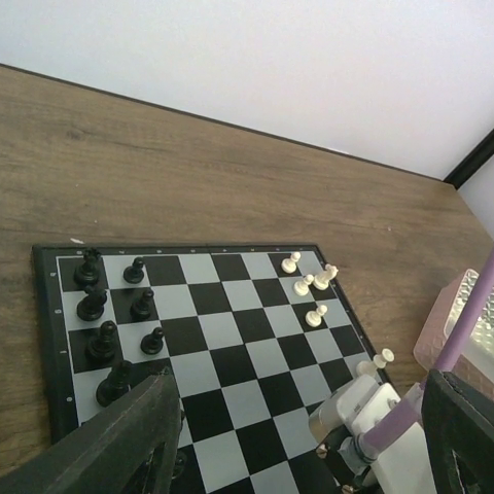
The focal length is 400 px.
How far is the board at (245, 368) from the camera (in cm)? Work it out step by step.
True size ≈ 25.0 cm
Edge pixels: (44, 370), (354, 368)
Size in the image = √((354 - 44)² + (370 - 368)²) = 310 px
Distance from the camera = focal length × true size / size in the image = 400 × 25.0 / 310 = 32.3 cm
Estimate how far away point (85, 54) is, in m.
0.474
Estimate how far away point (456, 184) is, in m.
0.919
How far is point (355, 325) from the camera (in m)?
0.420
